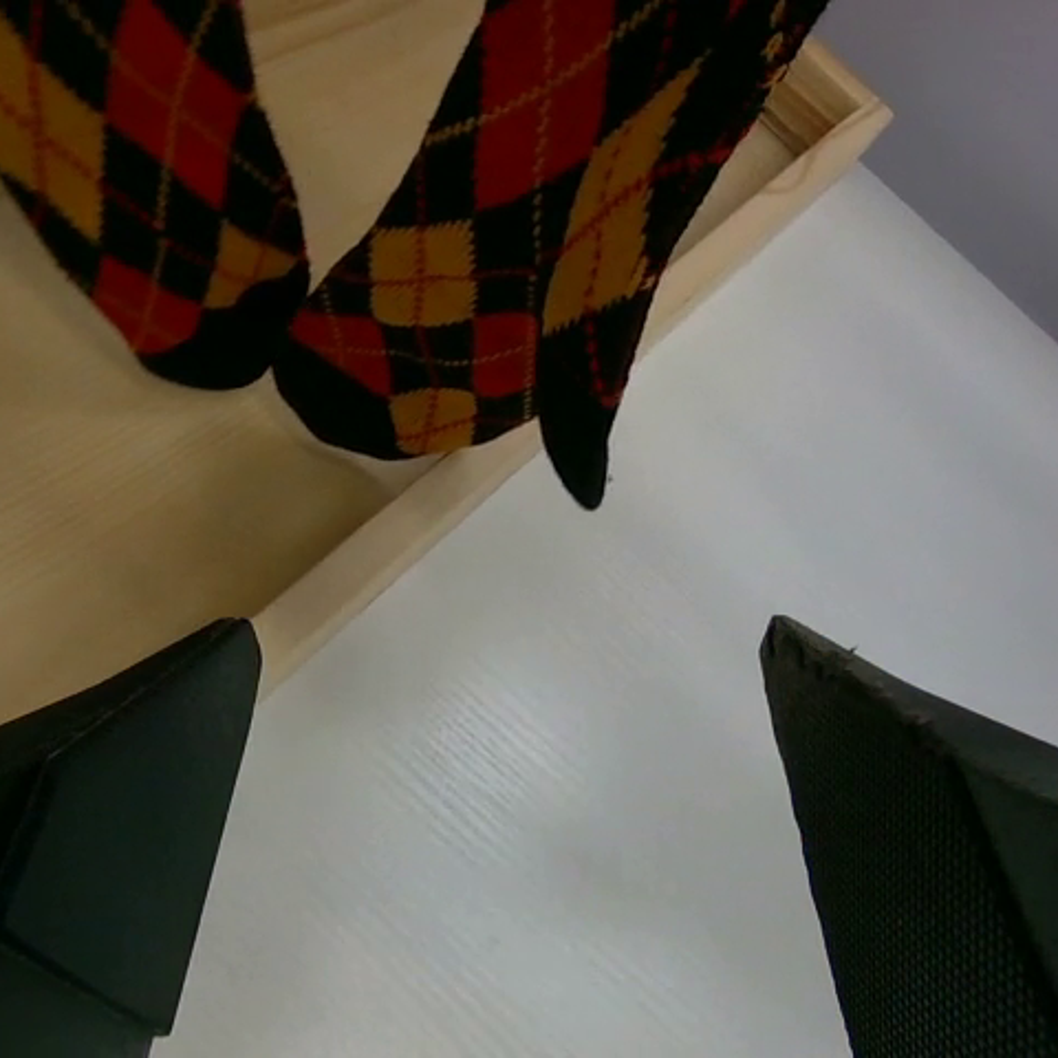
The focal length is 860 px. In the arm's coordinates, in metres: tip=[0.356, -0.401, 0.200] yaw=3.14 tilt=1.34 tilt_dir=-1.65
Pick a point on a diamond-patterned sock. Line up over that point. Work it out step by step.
Diamond-patterned sock: at (113, 111)
Where the gripper would land: (360, 796)
Offset right in the image ≈ -0.092 m
Offset up in the image ≈ 0.140 m
Image right, in the arm's axes = (cos(yaw), sin(yaw)) = (cos(3.14), sin(3.14)) = (-1.000, 0.002)
Image up, in the arm's axes = (-sin(yaw), cos(yaw)) = (-0.002, -1.000)
Move = offset right * image right + offset up * image up = -0.092 * (-1.000, 0.002) + 0.140 * (-0.002, -1.000) = (0.092, -0.140) m
New position = tip + move = (0.356, -0.401) + (0.092, -0.140) = (0.448, -0.541) m
Length of the move = sqrt(0.092^2 + (-0.140)^2) = 0.168 m
Lined up before moving (within 0.02 m)? 0.168 >= 0.02, so no
